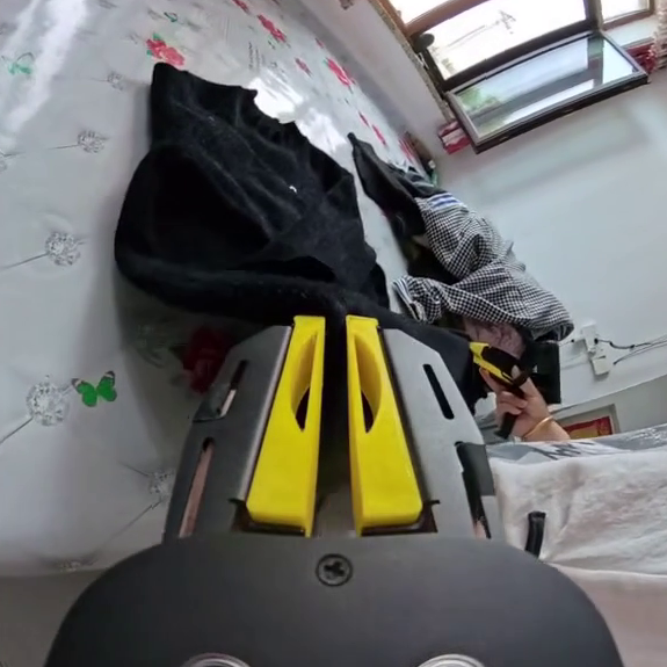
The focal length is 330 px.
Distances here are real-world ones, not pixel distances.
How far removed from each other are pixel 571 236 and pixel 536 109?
1.033m

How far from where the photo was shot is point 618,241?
155.3 cm

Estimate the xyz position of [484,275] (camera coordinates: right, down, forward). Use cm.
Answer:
(45.3, -17.2, 90.6)

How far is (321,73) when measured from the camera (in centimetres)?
104.7

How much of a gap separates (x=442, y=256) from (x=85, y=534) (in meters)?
1.011

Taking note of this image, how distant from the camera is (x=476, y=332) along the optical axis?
0.952m

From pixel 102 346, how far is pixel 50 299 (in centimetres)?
6.0

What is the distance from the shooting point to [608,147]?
1.550 meters

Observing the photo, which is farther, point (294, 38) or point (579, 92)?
point (579, 92)

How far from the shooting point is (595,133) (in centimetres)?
159.0

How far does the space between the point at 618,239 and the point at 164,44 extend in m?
2.449

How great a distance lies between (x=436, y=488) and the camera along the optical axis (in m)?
0.066

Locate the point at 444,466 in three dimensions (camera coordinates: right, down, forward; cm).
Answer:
(2.6, 3.1, 7.0)

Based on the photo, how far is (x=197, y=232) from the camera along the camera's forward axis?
34.4 cm

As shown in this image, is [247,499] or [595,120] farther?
[595,120]

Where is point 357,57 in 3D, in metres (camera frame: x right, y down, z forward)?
(0.133, -1.638, 1.510)

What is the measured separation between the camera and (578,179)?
67.09 inches

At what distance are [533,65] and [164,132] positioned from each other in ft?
9.350

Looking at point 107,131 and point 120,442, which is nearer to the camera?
point 120,442

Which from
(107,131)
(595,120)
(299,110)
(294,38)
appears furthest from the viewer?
(595,120)

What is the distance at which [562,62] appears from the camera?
1.549 m

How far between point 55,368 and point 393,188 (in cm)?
98.3

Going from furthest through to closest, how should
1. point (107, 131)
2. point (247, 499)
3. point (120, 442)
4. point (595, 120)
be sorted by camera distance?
1. point (595, 120)
2. point (107, 131)
3. point (120, 442)
4. point (247, 499)
